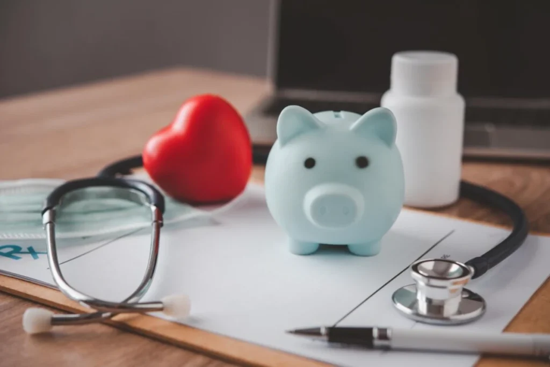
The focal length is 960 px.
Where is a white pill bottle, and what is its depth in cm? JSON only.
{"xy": [428, 124], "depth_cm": 62.3}
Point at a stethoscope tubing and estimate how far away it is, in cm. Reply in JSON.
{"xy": [467, 193], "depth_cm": 66.9}
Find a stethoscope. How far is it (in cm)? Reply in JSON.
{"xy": [408, 301], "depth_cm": 49.4}
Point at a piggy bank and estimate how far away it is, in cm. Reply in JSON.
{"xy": [335, 178], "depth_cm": 51.9}
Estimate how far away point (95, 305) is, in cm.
47.7
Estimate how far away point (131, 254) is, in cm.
56.0
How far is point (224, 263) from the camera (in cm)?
54.9
